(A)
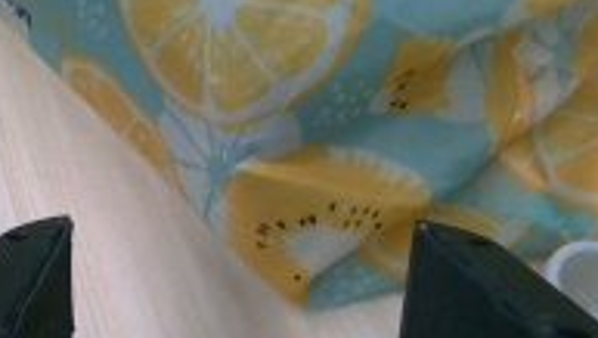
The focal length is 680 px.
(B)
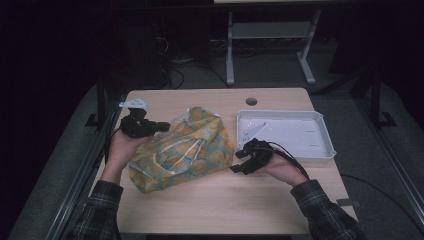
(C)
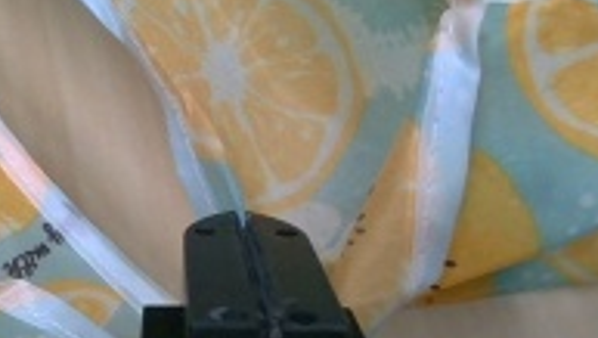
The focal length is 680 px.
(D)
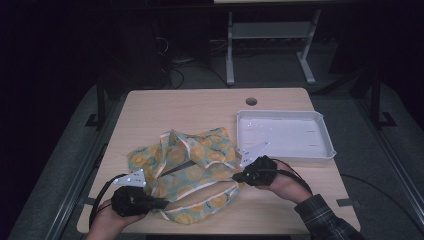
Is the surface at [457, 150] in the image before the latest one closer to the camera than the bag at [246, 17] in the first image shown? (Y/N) N
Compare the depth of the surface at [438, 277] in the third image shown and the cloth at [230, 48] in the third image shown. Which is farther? The cloth at [230, 48] in the third image shown
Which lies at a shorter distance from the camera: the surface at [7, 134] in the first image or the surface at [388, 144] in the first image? The surface at [388, 144] in the first image
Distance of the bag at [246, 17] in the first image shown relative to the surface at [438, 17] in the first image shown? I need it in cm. About 3.5 cm
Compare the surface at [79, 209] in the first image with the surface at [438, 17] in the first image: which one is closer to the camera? The surface at [438, 17] in the first image
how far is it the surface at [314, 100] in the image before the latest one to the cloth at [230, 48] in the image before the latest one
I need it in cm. About 2.6 cm
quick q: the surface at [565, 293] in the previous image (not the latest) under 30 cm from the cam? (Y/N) Y
